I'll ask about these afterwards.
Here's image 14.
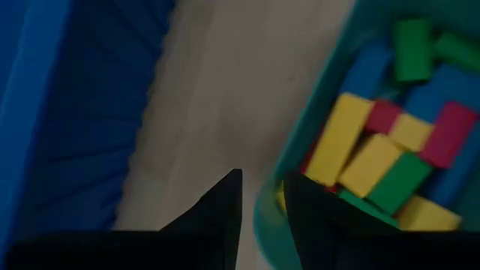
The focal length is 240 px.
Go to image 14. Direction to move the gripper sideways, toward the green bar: right.
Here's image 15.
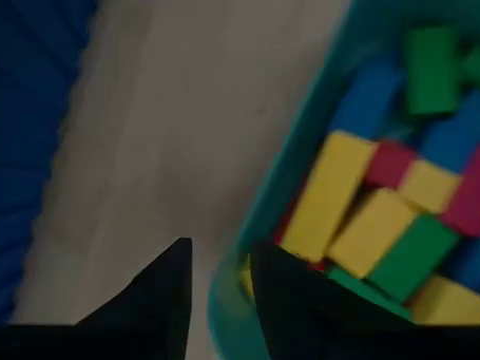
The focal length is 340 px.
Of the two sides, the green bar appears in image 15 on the right.
